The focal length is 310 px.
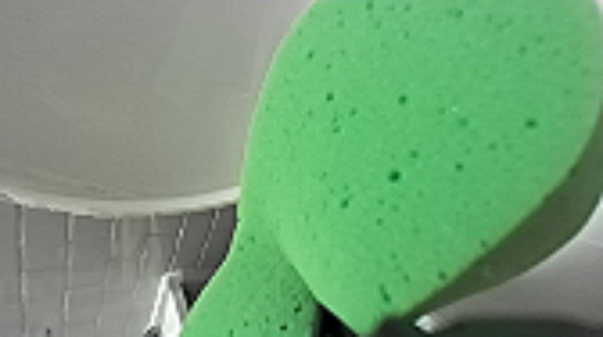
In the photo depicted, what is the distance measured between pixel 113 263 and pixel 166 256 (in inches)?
5.06

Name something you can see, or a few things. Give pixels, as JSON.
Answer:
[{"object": "white inner bowl wall", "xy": [116, 98]}]

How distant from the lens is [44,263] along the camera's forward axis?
27.57 inches

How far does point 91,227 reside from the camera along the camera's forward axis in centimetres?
69.7

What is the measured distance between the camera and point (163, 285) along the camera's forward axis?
0.90 meters

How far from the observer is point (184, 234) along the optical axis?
2.742ft

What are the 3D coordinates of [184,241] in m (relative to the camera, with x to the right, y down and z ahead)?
(-0.294, 0.192, 0.851)

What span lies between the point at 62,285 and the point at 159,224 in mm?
277

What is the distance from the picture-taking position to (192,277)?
0.93 m

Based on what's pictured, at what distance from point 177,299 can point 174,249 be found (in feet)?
0.47

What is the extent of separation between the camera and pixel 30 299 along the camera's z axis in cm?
74.2

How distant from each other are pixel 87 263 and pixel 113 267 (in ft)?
0.20

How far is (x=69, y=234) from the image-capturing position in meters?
0.68

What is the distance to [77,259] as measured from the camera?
733 mm

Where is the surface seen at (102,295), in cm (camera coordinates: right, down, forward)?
(-51.3, 33.6, 83.9)
